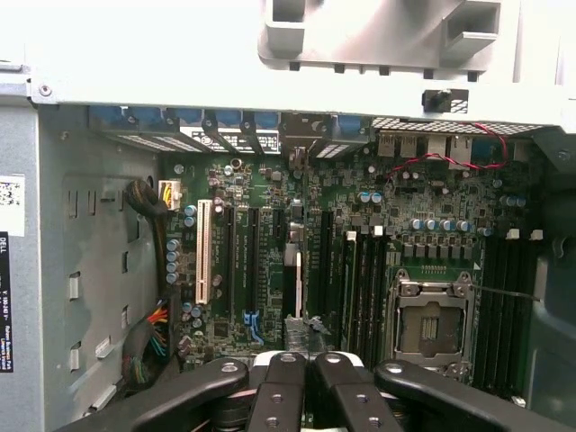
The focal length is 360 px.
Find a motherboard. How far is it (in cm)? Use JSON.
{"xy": [363, 243], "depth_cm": 29.8}
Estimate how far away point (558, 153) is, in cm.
23.9
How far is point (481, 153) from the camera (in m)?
0.29
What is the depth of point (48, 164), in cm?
15.9
